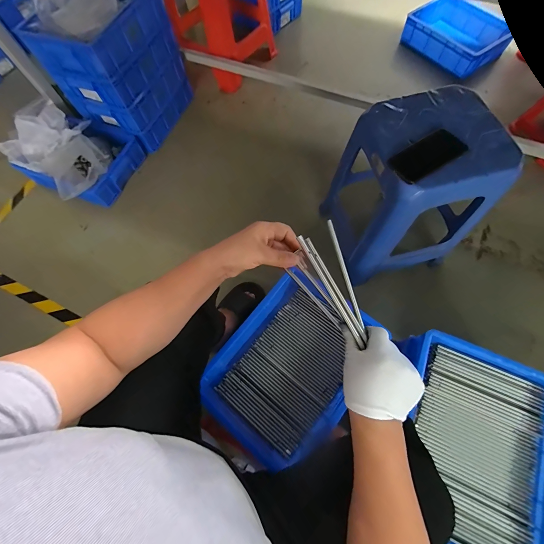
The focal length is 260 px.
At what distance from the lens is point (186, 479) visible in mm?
260

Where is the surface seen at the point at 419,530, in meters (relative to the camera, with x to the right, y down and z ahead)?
(0.155, 0.271, 0.278)

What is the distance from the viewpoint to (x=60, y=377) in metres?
0.28

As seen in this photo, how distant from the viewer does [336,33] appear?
4.586ft

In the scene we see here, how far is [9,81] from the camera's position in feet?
4.73

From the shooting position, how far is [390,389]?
11.91 inches

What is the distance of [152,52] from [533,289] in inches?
72.54

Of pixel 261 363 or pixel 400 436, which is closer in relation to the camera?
pixel 400 436

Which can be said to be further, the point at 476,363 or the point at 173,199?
the point at 173,199

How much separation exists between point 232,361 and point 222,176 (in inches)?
41.97

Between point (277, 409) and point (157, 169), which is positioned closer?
point (277, 409)

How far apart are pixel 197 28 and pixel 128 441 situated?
69.61 inches

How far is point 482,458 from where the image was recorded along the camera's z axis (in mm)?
595

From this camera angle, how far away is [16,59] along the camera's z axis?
1.09 metres

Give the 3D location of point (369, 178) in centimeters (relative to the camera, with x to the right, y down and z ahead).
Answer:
(33.4, -31.8, 90.3)

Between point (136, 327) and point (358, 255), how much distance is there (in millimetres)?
654

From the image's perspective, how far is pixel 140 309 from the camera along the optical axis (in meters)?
0.35

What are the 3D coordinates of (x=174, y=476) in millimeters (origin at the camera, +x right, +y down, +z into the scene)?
(-93, 195, 252)

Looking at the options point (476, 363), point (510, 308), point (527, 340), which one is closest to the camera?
point (476, 363)

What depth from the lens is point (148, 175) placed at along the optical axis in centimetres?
136.7

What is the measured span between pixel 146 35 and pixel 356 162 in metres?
0.88

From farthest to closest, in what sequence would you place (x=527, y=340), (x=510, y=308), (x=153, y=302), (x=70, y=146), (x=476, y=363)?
(x=510, y=308) → (x=70, y=146) → (x=527, y=340) → (x=476, y=363) → (x=153, y=302)

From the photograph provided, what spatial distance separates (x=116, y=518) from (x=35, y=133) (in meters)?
1.44
